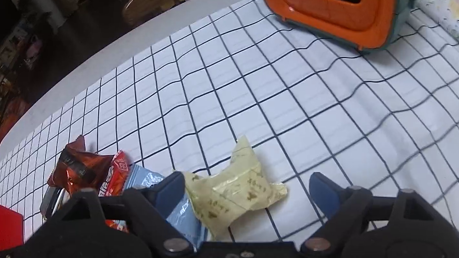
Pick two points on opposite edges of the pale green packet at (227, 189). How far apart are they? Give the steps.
Physical size: about 6.5 cm
Edge pixels: (193, 211), (262, 168)
Size in the image = sqrt((262 - 193)^2 + (211 - 168)^2) = 81 px
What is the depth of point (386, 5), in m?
0.183
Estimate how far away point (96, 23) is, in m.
2.428
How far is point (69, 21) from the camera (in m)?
3.051
